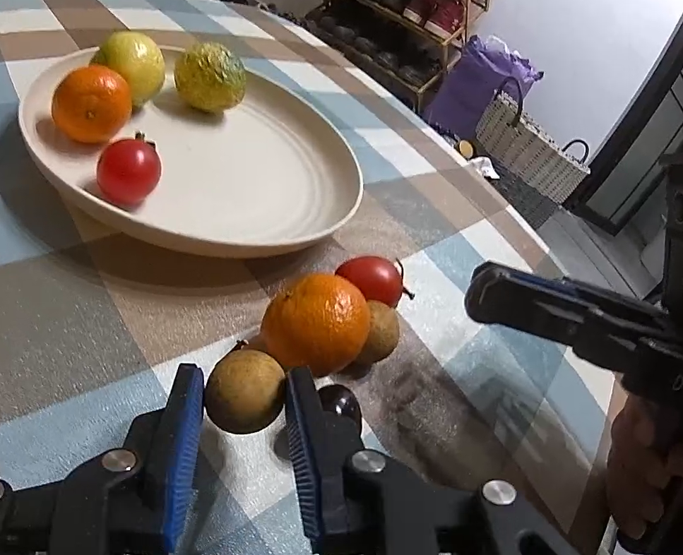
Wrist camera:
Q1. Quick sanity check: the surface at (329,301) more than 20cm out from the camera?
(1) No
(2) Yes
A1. (1) No

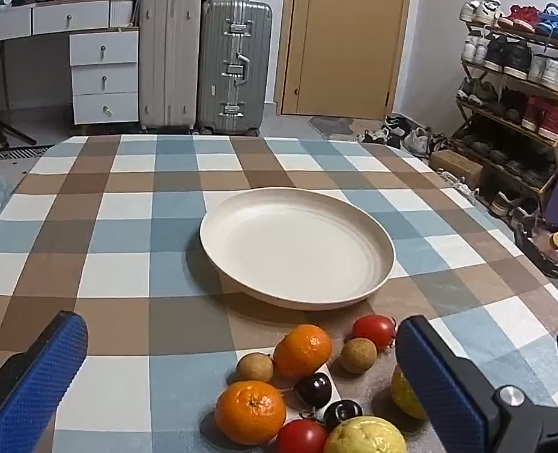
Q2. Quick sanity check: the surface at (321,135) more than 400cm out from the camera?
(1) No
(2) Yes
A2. (1) No

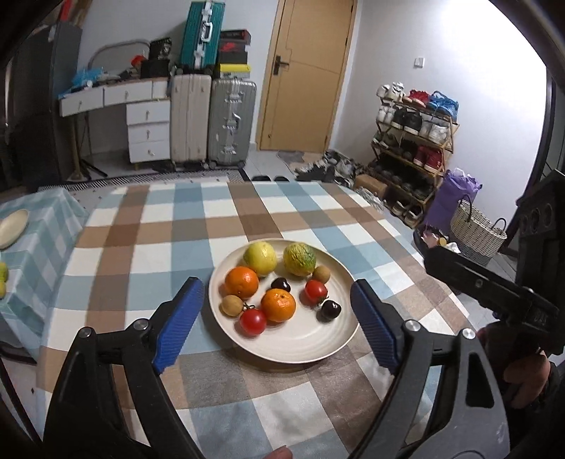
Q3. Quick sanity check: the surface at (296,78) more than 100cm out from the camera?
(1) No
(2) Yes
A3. (2) Yes

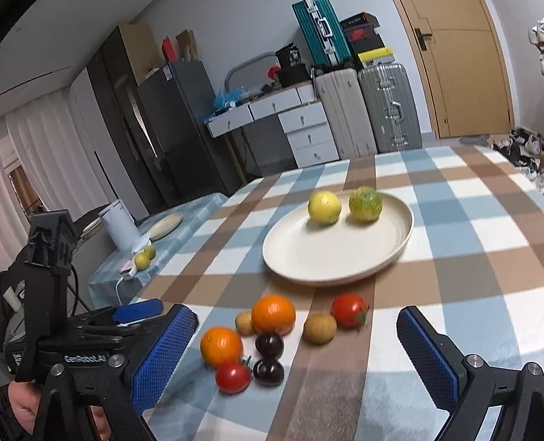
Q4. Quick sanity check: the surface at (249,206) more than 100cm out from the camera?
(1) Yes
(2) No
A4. (2) No

